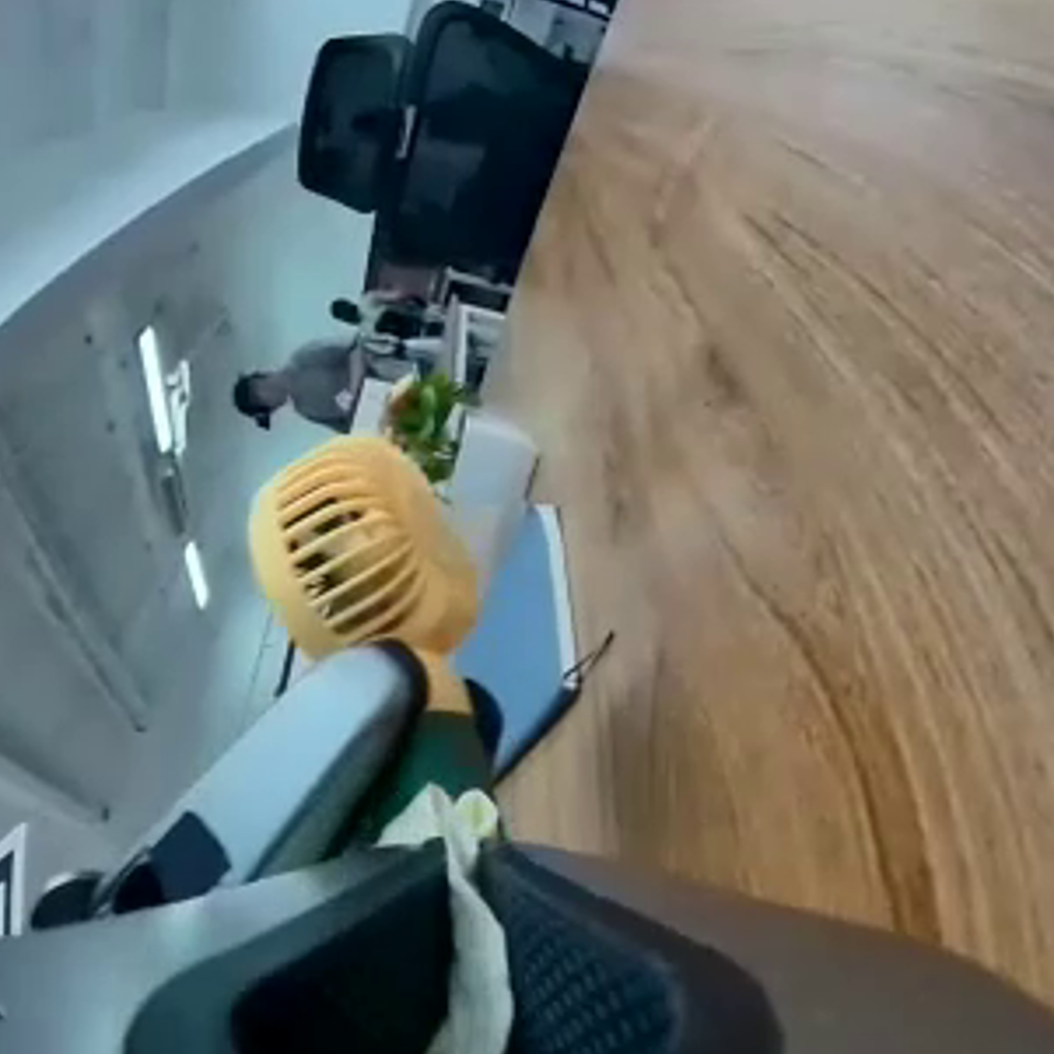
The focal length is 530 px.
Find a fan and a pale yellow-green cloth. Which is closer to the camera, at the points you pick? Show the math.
Fan: pixel (358, 551), depth ~ 14.4 cm
Pale yellow-green cloth: pixel (463, 1052), depth ~ 8.6 cm
Depths: 8.6 < 14.4
Closer to the camera: pale yellow-green cloth
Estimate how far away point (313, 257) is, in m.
4.218
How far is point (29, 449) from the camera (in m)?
3.094
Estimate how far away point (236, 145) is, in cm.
265.3
